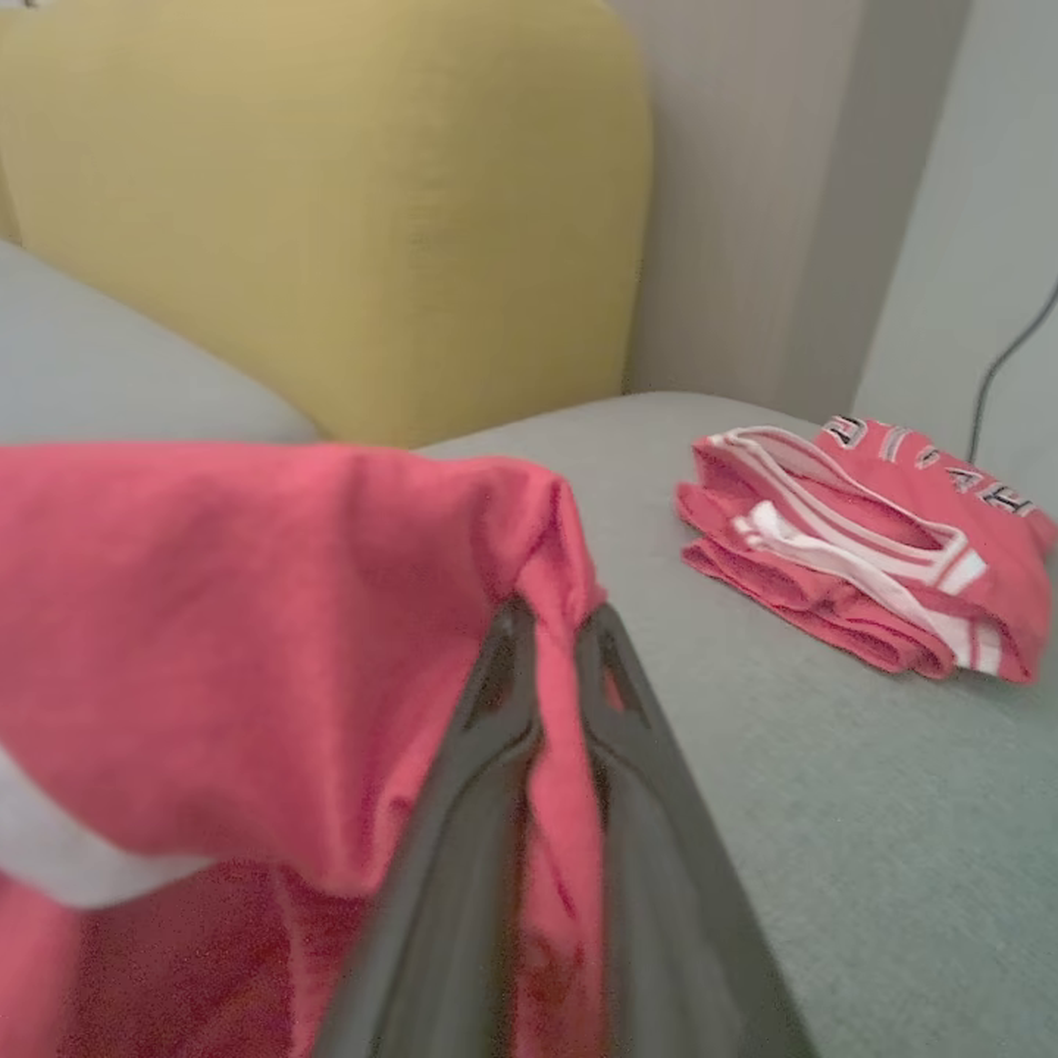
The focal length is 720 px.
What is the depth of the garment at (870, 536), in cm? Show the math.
Real size ≈ 17.7 cm
Opposite edges: (694, 448), (1049, 625)
Size in the image = √((1049 - 694)² + (625 - 448)²) = 397 px
Depth = focal length × real size / size in the image = 720 × 17.7 / 397 = 32.1 cm
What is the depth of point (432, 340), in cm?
59.3
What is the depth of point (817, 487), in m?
0.399
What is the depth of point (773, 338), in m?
0.702
